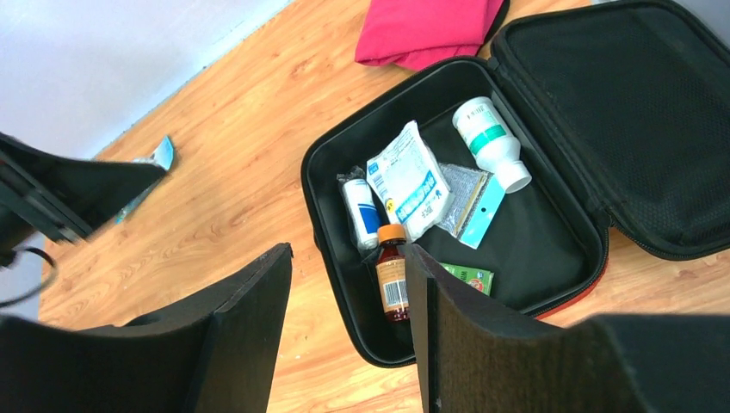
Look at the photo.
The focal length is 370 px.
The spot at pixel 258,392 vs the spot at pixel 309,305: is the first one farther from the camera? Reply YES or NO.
NO.
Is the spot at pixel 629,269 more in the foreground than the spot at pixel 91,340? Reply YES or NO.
NO.
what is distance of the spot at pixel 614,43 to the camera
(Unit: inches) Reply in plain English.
The distance from the camera to the spot at pixel 614,43 is 13.2 inches.
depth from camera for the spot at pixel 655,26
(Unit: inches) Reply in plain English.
The z-distance from the camera to the spot at pixel 655,26 is 13.6 inches.
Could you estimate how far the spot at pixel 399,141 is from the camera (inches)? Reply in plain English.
Judging by eye, the spot at pixel 399,141 is 16.0 inches from the camera.
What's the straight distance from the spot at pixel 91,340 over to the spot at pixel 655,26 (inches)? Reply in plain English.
The 3D distance between the spot at pixel 91,340 and the spot at pixel 655,26 comes to 18.5 inches.
